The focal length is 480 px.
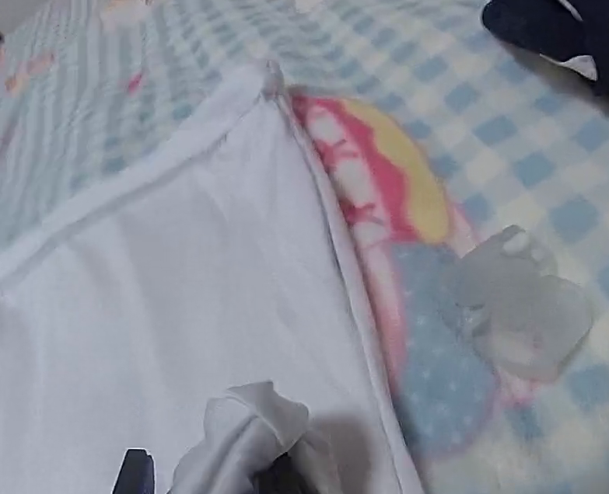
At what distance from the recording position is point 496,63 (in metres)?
0.20

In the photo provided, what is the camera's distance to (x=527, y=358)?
13.3 cm

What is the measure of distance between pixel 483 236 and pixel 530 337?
0.141ft

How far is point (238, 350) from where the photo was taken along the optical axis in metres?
0.17

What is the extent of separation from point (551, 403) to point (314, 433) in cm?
7.2

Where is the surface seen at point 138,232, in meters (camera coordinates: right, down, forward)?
(-0.086, -0.009, 0.241)

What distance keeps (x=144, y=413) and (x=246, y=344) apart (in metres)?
0.05

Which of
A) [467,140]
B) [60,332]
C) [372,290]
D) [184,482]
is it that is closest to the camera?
[184,482]

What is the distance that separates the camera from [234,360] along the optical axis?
0.17 metres

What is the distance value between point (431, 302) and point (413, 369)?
24 millimetres

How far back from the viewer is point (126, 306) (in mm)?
212

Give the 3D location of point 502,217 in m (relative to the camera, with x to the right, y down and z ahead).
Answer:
(0.073, -0.014, 0.166)

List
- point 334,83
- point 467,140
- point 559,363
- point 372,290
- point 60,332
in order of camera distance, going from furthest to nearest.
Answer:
point 334,83 → point 60,332 → point 467,140 → point 372,290 → point 559,363

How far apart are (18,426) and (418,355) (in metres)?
0.20

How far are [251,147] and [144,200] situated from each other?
79 millimetres

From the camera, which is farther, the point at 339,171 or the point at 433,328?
the point at 339,171

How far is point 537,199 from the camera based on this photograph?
16.1 cm

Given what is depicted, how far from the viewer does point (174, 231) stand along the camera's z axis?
0.23 meters

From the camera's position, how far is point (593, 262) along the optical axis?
137 mm

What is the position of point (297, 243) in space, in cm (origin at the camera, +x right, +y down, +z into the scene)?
(-0.3, -0.1, 17.8)

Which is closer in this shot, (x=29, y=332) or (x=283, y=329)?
(x=283, y=329)

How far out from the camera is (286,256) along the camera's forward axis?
0.582 ft

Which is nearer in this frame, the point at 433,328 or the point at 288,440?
the point at 288,440
